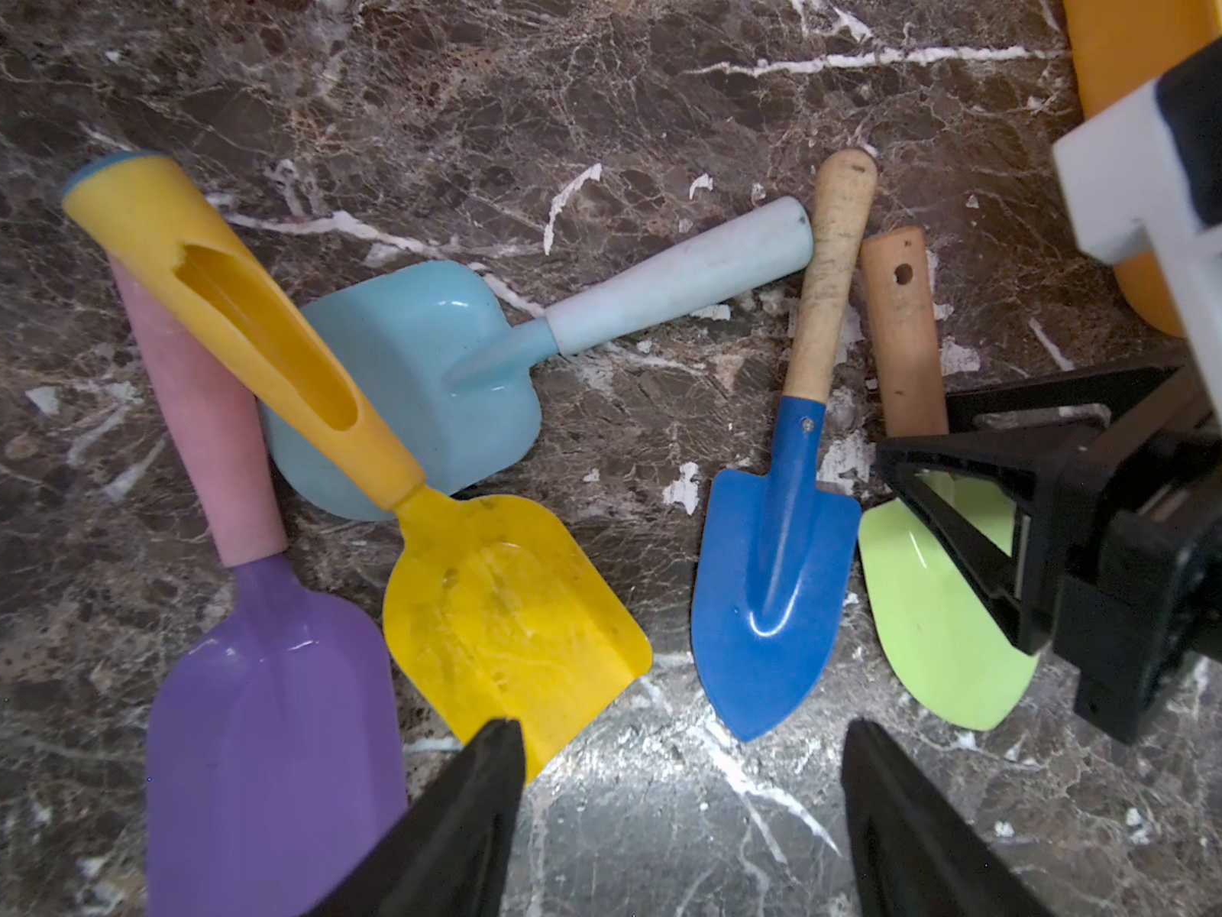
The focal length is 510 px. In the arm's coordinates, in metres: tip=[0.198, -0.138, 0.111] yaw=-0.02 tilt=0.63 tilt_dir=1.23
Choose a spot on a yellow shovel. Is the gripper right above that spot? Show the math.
Yellow shovel: pixel (512, 632)
Going straight down, the gripper lands at: (624, 639)
Gap right in the picture ~ -0.040 m
Gap up in the picture ~ 0.002 m
Picture right, in the arm's axes = (cos(yaw), sin(yaw)) = (cos(-0.02), sin(-0.02)) = (1.000, -0.020)
Picture up, in the arm's axes = (-sin(yaw), cos(yaw)) = (0.020, 1.000)
Move = gap right * picture right + gap up * picture up = -0.040 * (1.000, -0.020) + 0.002 * (0.020, 1.000) = (-0.040, 0.003) m
Target = tip + move = (0.198, -0.138) + (-0.040, 0.003) = (0.158, -0.135) m
Length of the move = sqrt((-0.040)**2 + 0.003**2) = 0.040 m
Lined up (within 0.02 m)? 0.040 >= 0.02, so no
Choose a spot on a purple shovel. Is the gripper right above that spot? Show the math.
Purple shovel: pixel (278, 791)
Going straight down, the gripper lands at: (624, 639)
Gap right in the picture ~ -0.104 m
Gap up in the picture ~ -0.036 m
Picture right, in the arm's axes = (cos(yaw), sin(yaw)) = (cos(-0.02), sin(-0.02)) = (1.000, -0.020)
Picture up, in the arm's axes = (-sin(yaw), cos(yaw)) = (0.020, 1.000)
Move = gap right * picture right + gap up * picture up = -0.104 * (1.000, -0.020) + (-0.036) * (0.020, 1.000) = (-0.105, -0.034) m
Target = tip + move = (0.198, -0.138) + (-0.105, -0.034) = (0.093, -0.172) m
Length of the move = sqrt((-0.105)**2 + (-0.034)**2) = 0.110 m
Lined up (within 0.02 m)? 0.110 >= 0.02, so no
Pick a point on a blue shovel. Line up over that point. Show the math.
Blue shovel: pixel (782, 529)
Going straight down, the gripper lands at: (624, 639)
Gap right in the picture ~ 0.060 m
Gap up in the picture ~ 0.037 m
Picture right, in the arm's axes = (cos(yaw), sin(yaw)) = (cos(-0.02), sin(-0.02)) = (1.000, -0.020)
Picture up, in the arm's axes = (-sin(yaw), cos(yaw)) = (0.020, 1.000)
Move = gap right * picture right + gap up * picture up = 0.060 * (1.000, -0.020) + 0.037 * (0.020, 1.000) = (0.061, 0.036) m
Target = tip + move = (0.198, -0.138) + (0.061, 0.036) = (0.259, -0.102) m
Length of the move = sqrt(0.061**2 + 0.036**2) = 0.071 m
Lined up before the move (within 0.02 m)? 0.071 >= 0.02, so no
